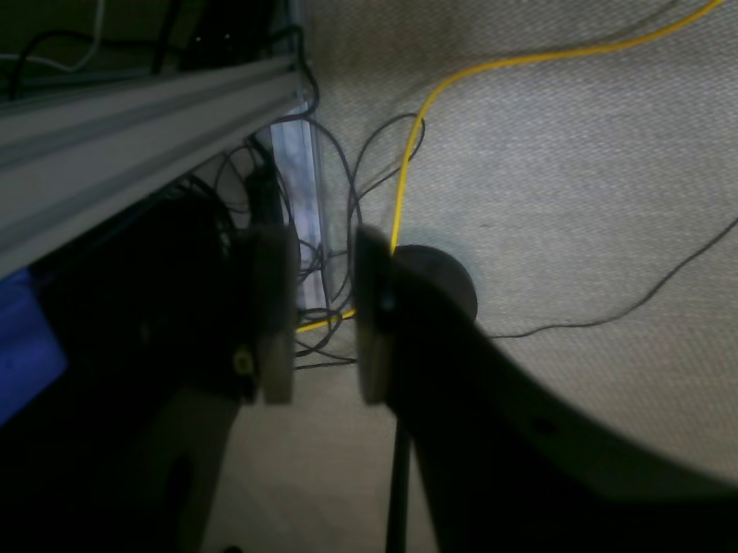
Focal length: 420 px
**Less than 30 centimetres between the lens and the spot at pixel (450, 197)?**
no

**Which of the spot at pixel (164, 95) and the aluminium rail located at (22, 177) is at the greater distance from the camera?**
the spot at pixel (164, 95)

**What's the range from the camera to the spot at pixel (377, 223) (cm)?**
68.8 centimetres

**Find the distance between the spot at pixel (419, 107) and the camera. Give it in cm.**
59.5 centimetres

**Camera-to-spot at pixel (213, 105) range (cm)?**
33.0 centimetres

